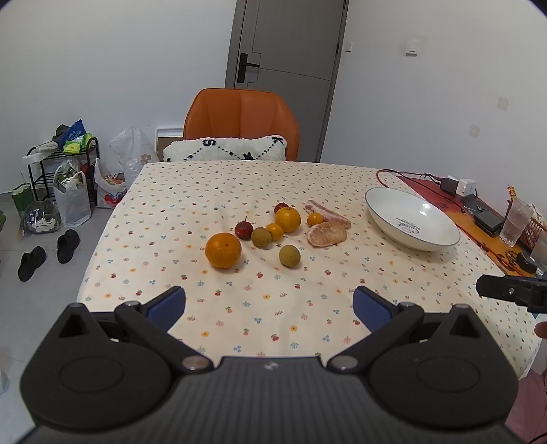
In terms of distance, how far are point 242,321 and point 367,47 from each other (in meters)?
1.92

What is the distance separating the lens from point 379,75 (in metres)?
1.33

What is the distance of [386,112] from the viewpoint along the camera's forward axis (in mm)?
1349

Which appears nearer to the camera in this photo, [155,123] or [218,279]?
[218,279]

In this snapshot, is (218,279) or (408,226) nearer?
(218,279)

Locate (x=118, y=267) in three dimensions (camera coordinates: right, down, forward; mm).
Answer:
(-188, 49, 271)

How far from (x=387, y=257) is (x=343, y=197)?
0.671ft

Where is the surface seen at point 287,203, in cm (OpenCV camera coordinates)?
(2.9, -4.4, 45.4)

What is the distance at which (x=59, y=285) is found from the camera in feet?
3.39

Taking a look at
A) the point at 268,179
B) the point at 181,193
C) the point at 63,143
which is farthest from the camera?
the point at 63,143

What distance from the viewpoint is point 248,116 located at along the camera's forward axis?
1008mm

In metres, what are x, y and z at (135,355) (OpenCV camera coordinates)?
(-0.037, 0.035, 0.056)

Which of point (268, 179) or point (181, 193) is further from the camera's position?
point (268, 179)

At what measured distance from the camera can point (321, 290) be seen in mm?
291

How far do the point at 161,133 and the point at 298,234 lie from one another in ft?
5.77

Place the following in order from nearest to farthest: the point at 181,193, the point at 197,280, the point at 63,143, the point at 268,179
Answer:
the point at 197,280, the point at 181,193, the point at 268,179, the point at 63,143

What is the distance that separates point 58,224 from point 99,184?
44.8cm

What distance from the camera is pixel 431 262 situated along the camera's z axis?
1.215 ft

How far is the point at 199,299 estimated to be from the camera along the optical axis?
257 mm

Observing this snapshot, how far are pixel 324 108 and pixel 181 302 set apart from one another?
7.194 feet

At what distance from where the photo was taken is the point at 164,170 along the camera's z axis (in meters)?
0.53

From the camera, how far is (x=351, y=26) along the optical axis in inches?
58.20

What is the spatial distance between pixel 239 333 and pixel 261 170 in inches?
17.14
